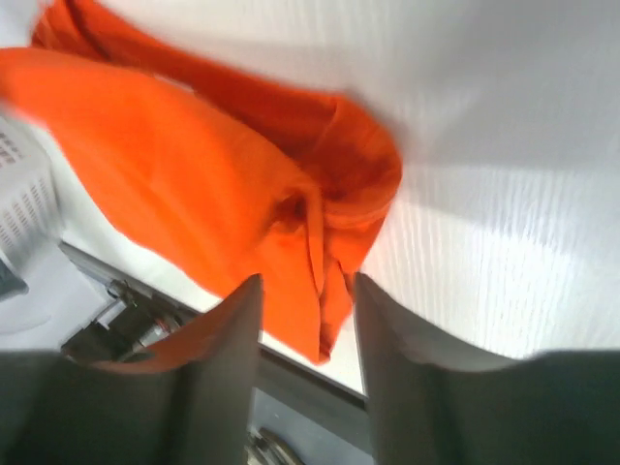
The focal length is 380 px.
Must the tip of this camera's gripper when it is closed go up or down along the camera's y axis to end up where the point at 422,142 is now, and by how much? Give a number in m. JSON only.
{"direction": "up", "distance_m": 0.059}

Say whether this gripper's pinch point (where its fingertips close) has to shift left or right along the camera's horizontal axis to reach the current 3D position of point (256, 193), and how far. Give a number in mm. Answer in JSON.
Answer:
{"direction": "left", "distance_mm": 25}

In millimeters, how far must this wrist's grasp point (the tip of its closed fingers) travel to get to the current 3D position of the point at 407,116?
84

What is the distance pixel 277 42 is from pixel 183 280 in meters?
0.339

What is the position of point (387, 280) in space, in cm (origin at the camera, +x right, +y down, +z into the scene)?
(5.0, 2.9, 24.6)

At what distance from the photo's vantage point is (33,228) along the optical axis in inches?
19.79

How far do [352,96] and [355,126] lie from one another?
1.8 centimetres

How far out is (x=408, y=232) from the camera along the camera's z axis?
0.690 feet

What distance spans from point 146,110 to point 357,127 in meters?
0.106

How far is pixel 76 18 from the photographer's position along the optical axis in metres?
0.218

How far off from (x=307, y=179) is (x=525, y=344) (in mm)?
157

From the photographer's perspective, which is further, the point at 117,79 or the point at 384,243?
the point at 384,243

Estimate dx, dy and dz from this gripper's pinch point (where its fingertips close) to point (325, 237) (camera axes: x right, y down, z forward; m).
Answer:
(0.009, -0.017, 0.042)

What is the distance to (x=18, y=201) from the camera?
42.8 cm

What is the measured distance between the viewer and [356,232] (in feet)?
0.615

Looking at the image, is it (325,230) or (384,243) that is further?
(384,243)

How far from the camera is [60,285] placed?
843mm

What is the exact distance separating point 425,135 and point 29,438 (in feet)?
0.546

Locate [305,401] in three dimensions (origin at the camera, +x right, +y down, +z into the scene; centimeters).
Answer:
(-0.7, 21.4, 48.6)

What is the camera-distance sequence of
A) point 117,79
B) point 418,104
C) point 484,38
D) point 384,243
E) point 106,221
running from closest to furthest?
point 484,38, point 418,104, point 117,79, point 384,243, point 106,221

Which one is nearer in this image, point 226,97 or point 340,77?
point 340,77

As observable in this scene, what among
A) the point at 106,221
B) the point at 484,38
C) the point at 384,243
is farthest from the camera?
the point at 106,221

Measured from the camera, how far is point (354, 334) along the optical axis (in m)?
0.316

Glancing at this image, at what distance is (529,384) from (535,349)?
0.212m

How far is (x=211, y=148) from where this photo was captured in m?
0.177

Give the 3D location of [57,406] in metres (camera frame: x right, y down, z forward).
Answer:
(-0.022, 0.015, 0.033)

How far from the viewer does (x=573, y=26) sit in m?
0.116
